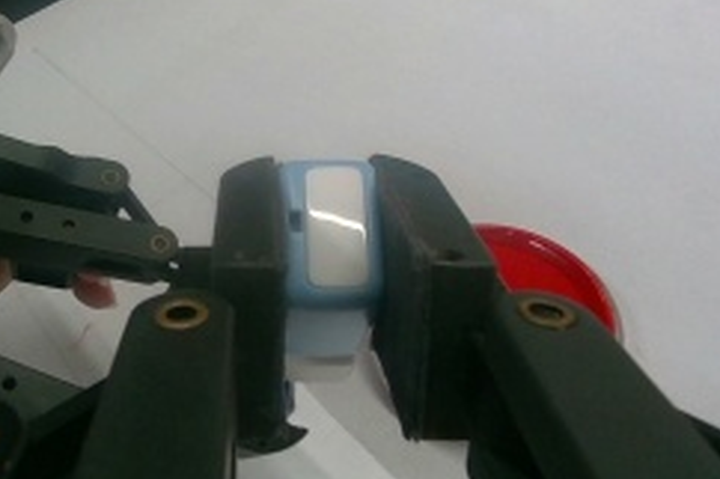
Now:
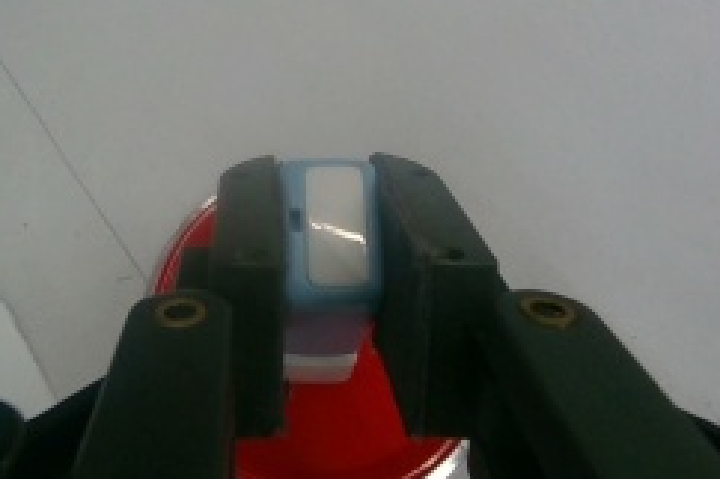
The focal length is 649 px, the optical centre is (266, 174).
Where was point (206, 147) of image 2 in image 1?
hidden
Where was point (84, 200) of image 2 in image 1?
hidden
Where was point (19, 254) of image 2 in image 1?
hidden
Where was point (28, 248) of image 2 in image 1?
hidden
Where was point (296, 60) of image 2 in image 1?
hidden
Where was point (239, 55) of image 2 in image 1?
hidden
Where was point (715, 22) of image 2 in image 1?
out of view
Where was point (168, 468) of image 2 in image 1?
on the gripper
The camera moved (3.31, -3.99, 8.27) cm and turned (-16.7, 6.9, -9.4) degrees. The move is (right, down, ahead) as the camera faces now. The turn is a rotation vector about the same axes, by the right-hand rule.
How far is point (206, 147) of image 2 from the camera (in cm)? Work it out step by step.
Match in image 1: hidden, so can't triangulate
Estimated depth ≈ 18.3 cm
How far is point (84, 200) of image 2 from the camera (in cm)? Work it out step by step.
Match in image 1: hidden, so can't triangulate
Estimated depth ≈ 17.5 cm
